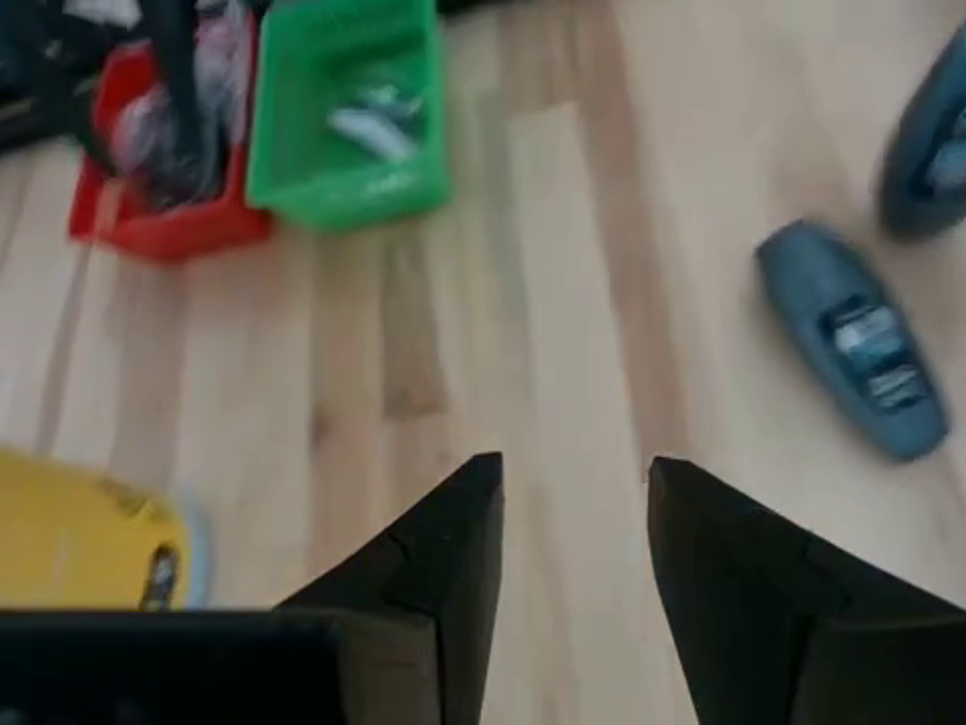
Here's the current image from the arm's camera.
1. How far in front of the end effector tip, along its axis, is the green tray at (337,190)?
About 0.277 m, forward only.
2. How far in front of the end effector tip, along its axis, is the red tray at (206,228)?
About 0.302 m, forward only.
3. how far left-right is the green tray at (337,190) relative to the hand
Something like 0.109 m to the left.
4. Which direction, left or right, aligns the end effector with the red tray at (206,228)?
Easy: left.
